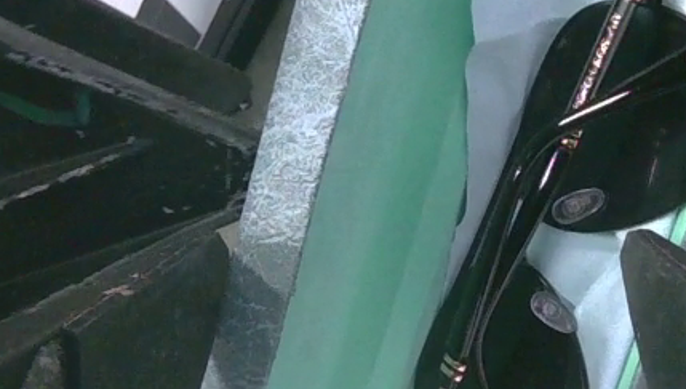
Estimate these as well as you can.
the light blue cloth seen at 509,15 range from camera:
16.0 cm
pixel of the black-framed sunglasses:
637,136
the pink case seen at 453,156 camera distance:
not visible
